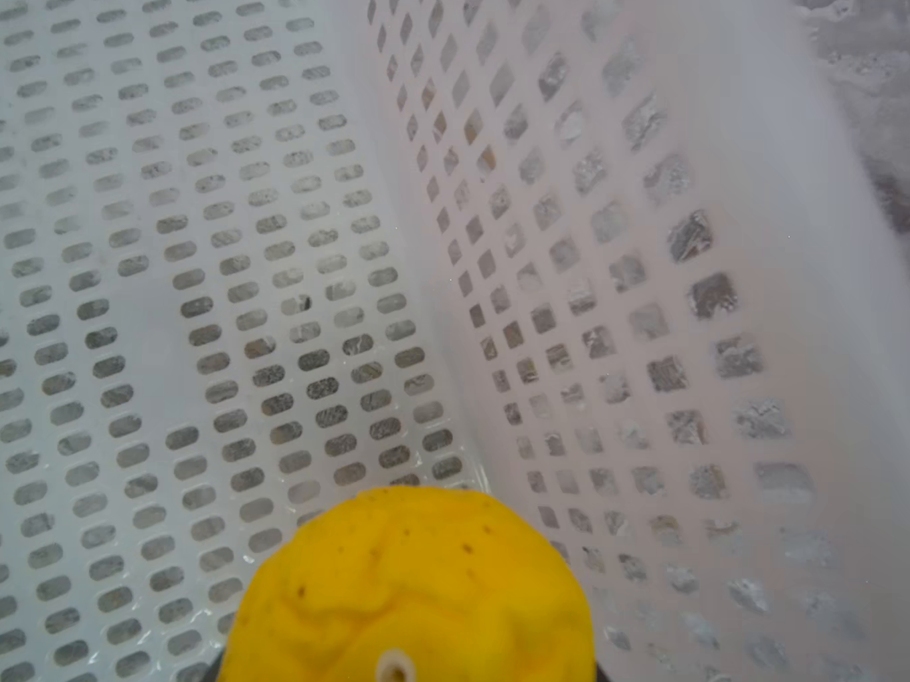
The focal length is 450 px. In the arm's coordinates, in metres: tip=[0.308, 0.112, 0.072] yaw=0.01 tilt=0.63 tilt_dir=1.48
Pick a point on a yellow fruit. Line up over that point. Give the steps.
Yellow fruit: pixel (419, 598)
Where the gripper would land: (398, 637)
Offset right in the image ≈ 0.000 m
Offset up in the image ≈ 0.018 m
Image right, in the arm's axes = (cos(yaw), sin(yaw)) = (cos(0.01), sin(0.01)) = (1.000, 0.010)
Image up, in the arm's axes = (-sin(yaw), cos(yaw)) = (-0.010, 1.000)
Move = offset right × image right + offset up × image up = 0.000 × (1.000, 0.010) + 0.018 × (-0.010, 1.000) = (0.000, 0.018) m
New position = tip + move = (0.308, 0.112) + (0.000, 0.018) = (0.308, 0.130) m
Distance to move = √(0.000² + 0.018²) = 0.018 m
Lined up already (within 0.02 m)? 0.018 < 0.02, so yes
